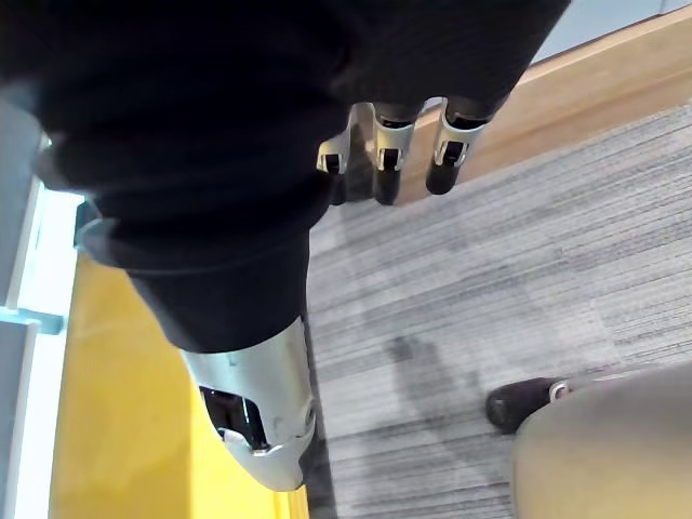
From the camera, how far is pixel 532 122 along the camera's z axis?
56.0cm

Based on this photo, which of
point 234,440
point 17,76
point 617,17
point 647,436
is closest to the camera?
point 17,76

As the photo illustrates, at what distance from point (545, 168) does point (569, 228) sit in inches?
4.99

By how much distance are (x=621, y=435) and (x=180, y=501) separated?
1.707ft

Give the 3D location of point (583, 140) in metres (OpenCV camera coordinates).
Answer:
(0.443, -0.236, 0.591)

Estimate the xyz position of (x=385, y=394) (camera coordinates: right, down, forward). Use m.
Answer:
(0.086, 0.224, 0.591)

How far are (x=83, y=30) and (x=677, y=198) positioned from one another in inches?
29.11

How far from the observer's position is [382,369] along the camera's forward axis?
0.607m

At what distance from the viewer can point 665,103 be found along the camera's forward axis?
542mm

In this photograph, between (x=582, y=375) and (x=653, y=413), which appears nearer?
(x=653, y=413)

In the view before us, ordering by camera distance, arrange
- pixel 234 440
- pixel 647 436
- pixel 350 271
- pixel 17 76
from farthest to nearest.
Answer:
pixel 350 271 > pixel 647 436 > pixel 234 440 > pixel 17 76

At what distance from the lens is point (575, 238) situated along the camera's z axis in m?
0.547

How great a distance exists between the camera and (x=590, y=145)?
58.3cm

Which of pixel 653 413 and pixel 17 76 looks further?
pixel 653 413

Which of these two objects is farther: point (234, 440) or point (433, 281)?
point (433, 281)

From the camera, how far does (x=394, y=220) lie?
0.694 m

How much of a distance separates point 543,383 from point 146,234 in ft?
1.955

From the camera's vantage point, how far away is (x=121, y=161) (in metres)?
0.042

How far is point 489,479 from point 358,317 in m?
0.334

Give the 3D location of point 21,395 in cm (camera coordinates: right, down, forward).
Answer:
(-72.8, 28.7, 73.7)

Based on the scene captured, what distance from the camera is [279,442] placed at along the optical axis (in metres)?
0.074

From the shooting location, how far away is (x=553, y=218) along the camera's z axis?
1.873 ft
